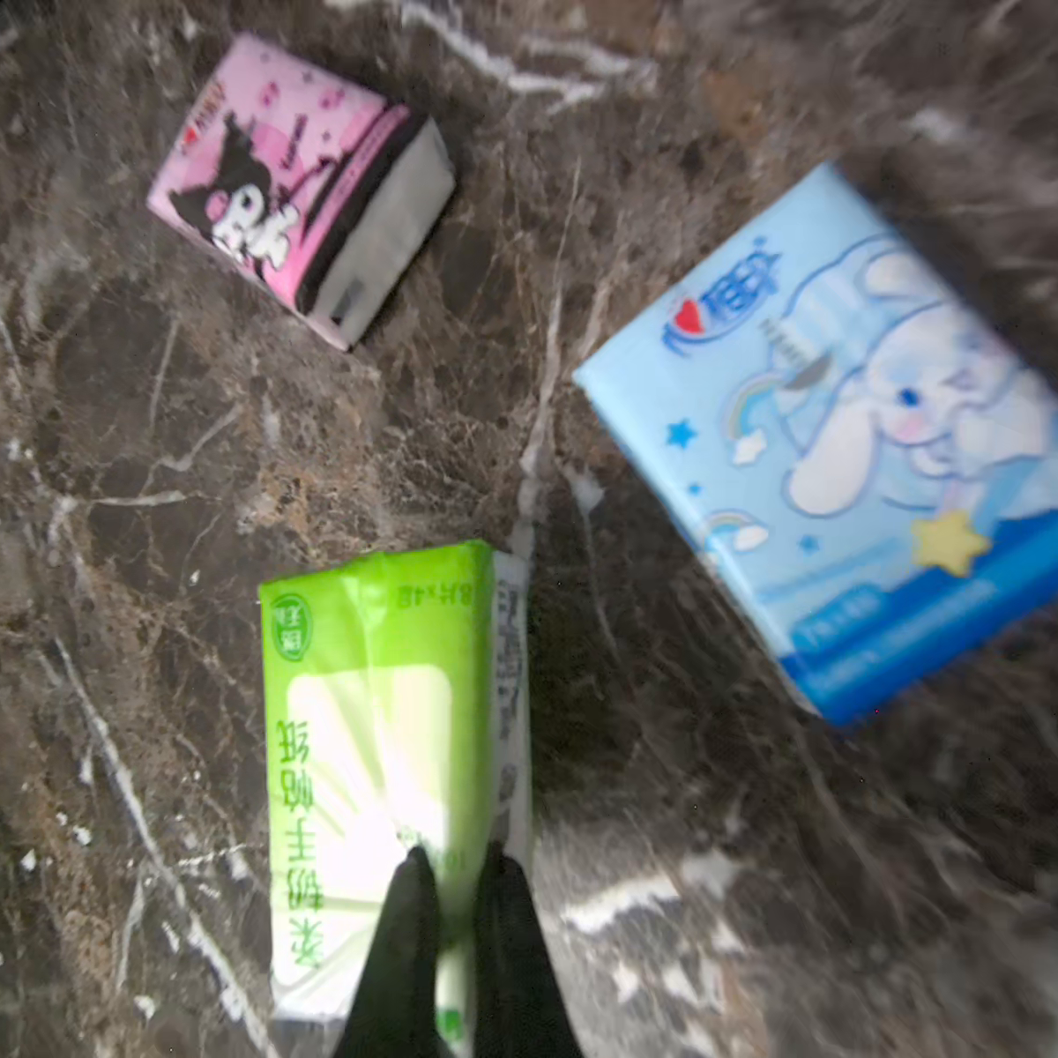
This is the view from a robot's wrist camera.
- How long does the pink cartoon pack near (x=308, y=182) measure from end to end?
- 0.074m
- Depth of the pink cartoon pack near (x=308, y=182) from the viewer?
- 0.146m
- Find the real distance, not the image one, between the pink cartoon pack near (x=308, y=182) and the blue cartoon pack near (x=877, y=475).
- 0.136m
